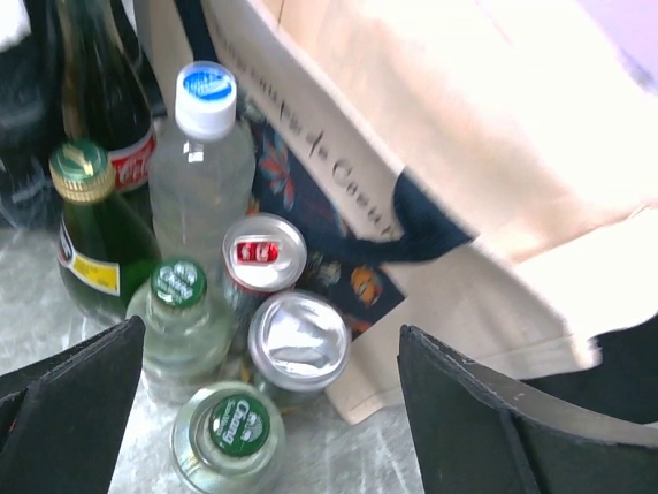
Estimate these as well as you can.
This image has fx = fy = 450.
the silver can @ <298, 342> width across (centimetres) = 5.3
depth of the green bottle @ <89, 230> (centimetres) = 24.2
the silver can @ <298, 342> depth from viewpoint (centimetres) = 23.9
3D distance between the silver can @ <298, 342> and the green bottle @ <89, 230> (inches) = 5.0
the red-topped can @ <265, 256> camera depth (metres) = 0.273
